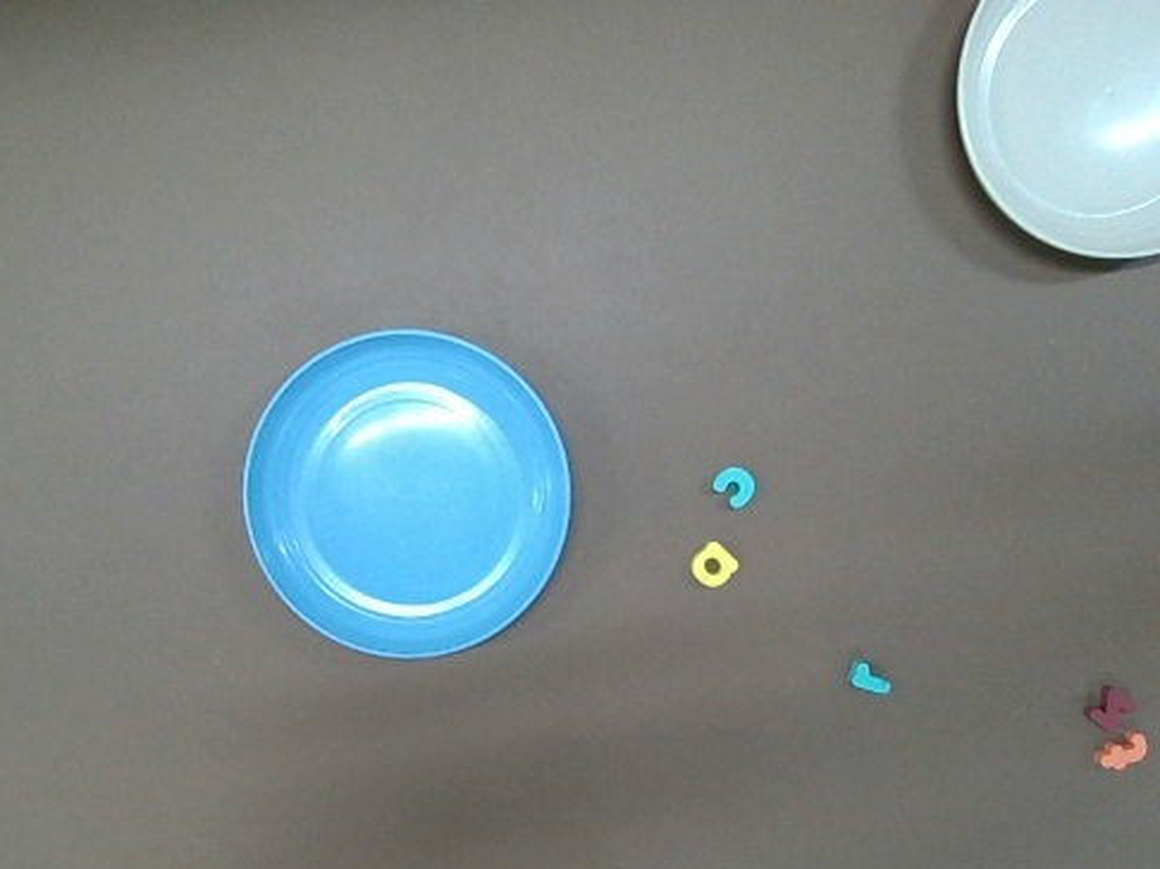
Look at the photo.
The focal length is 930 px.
**Question:** Is the breadth of the blue plate smaller than 27 cm?
**Answer:** Yes.

